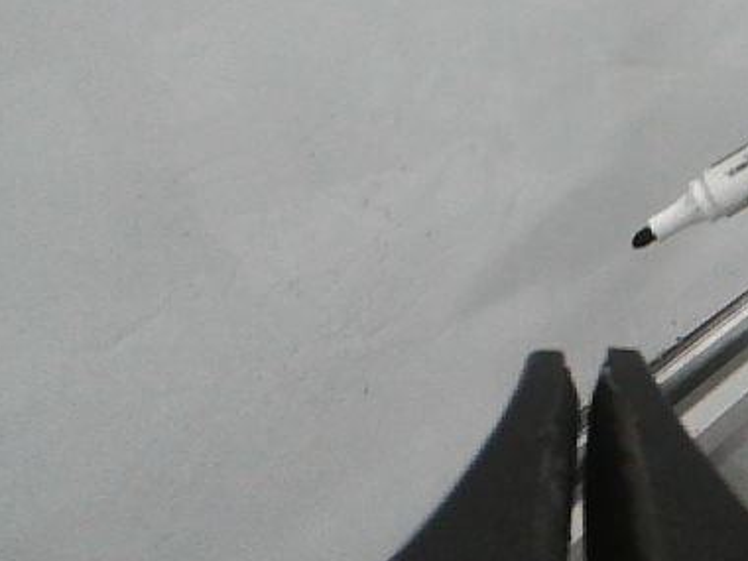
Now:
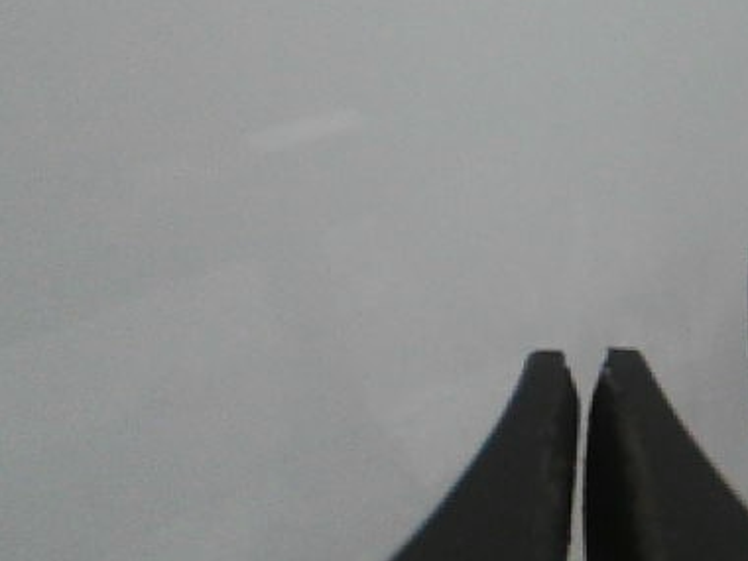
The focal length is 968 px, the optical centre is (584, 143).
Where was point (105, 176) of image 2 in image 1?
out of view
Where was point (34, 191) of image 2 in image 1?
out of view
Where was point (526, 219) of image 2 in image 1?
[332, 1]
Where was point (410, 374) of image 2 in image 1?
[200, 152]
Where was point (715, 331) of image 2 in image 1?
[533, 137]
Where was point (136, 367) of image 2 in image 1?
out of view
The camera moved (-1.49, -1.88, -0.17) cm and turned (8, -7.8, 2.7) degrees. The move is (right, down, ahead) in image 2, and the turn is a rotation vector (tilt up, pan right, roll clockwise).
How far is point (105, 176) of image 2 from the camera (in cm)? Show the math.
In image 1: out of view, so can't triangulate
Estimated depth ≈ 19.1 cm
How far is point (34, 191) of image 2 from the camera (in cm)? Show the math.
In image 1: out of view, so can't triangulate
Estimated depth ≈ 18.4 cm
